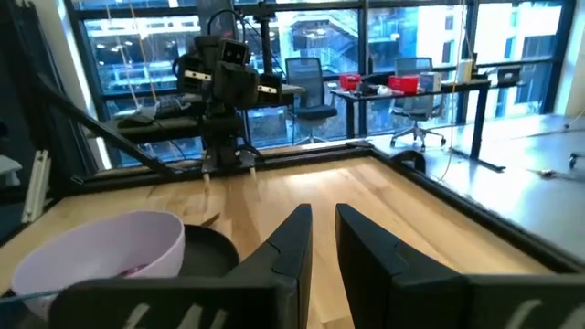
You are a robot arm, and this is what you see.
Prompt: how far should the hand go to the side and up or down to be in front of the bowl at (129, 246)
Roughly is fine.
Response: 9 in left, 7 in down

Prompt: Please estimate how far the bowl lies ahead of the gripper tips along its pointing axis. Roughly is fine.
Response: 8 in

